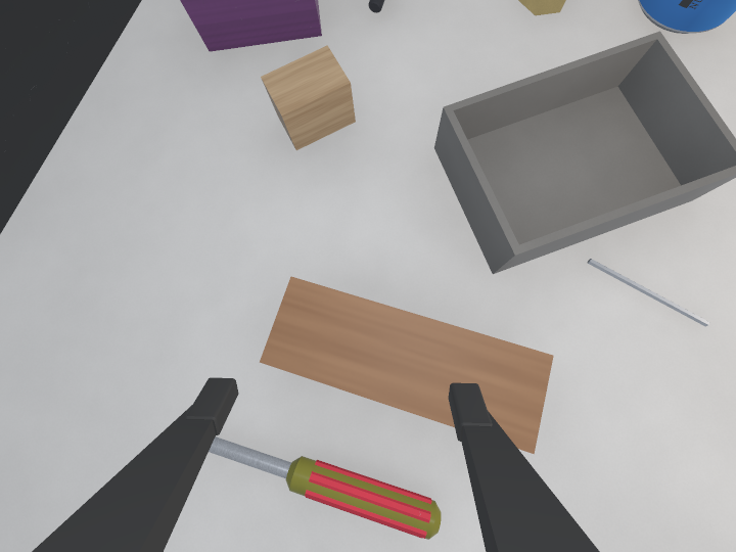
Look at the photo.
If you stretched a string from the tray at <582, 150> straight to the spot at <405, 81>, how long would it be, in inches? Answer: 4.1 in
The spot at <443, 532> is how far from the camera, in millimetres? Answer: 157 mm
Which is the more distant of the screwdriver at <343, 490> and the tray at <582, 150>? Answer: the tray
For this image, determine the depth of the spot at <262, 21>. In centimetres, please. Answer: 20.9 cm
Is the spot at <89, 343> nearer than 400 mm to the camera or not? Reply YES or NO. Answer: YES
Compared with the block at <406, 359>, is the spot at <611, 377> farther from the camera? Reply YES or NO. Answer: YES
